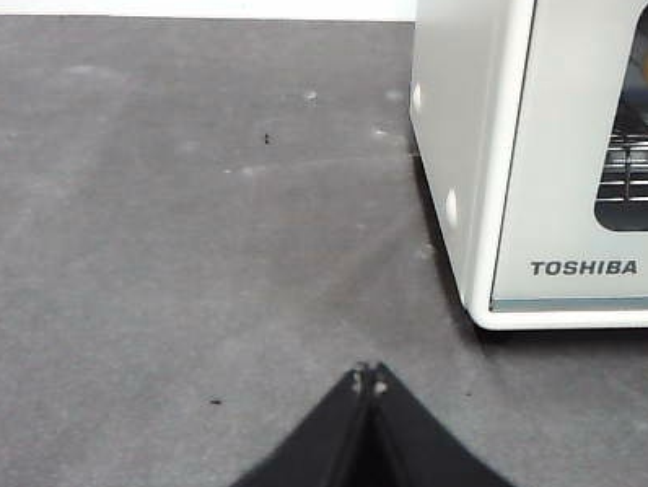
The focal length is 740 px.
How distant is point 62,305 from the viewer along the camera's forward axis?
0.34m

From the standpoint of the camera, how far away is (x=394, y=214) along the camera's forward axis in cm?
40.9

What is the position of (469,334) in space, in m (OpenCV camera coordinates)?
(0.064, 0.040, 0.322)

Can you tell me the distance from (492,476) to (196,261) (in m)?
0.30

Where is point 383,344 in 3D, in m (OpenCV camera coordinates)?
(0.026, 0.044, 0.318)

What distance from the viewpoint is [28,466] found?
0.872 feet

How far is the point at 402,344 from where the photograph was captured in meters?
0.32

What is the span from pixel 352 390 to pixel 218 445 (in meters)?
0.17

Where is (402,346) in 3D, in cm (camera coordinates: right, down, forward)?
(3.4, 4.4, 31.6)

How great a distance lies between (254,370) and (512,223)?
12.0 centimetres

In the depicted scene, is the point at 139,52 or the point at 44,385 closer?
the point at 44,385

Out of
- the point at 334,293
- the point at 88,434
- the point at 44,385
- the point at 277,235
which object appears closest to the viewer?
the point at 88,434

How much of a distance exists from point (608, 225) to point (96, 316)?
21.9cm

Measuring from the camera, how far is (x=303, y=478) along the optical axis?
89 mm

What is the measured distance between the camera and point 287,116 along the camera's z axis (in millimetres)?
523

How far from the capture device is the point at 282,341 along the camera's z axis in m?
0.32

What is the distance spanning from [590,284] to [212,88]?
37.1cm

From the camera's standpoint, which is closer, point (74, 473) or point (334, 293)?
point (74, 473)

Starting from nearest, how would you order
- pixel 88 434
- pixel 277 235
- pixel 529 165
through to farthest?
pixel 529 165
pixel 88 434
pixel 277 235

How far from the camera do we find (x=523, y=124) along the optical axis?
0.24 metres

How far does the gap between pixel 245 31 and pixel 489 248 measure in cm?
48.2

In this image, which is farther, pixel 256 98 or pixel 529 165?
pixel 256 98

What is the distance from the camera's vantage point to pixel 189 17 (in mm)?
725
